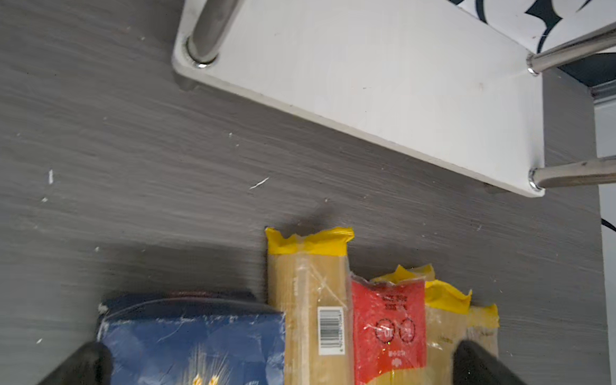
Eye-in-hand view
> Need depth of the surface at <307, 272> from the camera. Measure in m. Return JSON.
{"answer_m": 0.345}
> Is the surface at <561, 275> nearer the camera than the surface at <143, 28>, or is it the reverse? Return JSON.
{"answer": "surface at <143, 28>"}
> Tell me how far into the scene the surface at <205, 197> sits, measured from the camera. Measure in m. Return JSON.
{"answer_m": 0.341}
> The surface at <236, 101> from the surface at <143, 28>, distance in m? Return JSON.
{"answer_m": 0.112}
> distance from camera to the surface at <570, 266> in m? Return JSON.
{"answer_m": 0.653}
